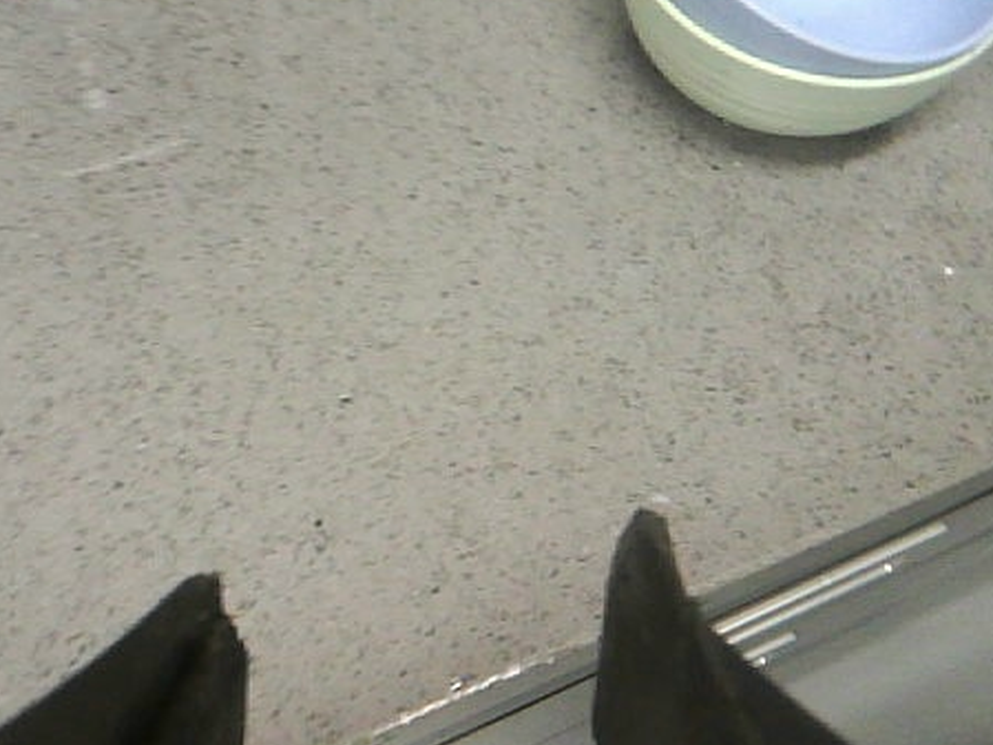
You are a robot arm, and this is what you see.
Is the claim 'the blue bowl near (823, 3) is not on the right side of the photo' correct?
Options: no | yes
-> no
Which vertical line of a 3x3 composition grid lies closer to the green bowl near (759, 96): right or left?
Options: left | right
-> right
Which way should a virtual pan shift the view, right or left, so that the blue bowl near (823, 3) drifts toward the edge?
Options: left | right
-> left
